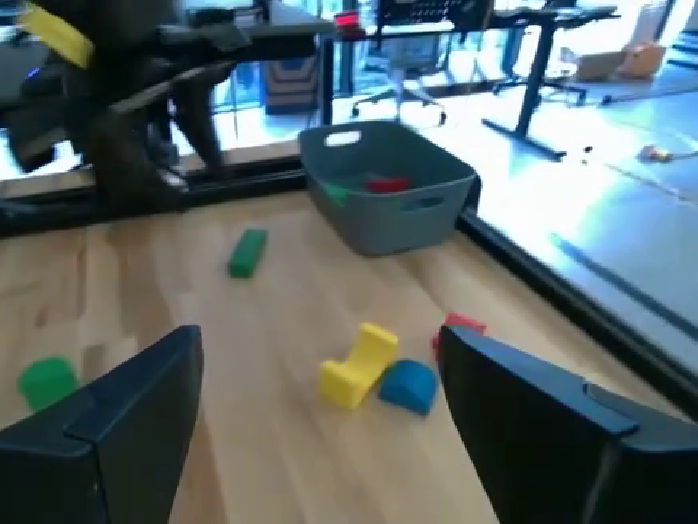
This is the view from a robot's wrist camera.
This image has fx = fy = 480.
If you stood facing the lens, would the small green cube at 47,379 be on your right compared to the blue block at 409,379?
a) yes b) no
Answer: a) yes
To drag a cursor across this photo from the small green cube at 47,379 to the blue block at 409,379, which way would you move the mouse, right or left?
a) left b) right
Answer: b) right
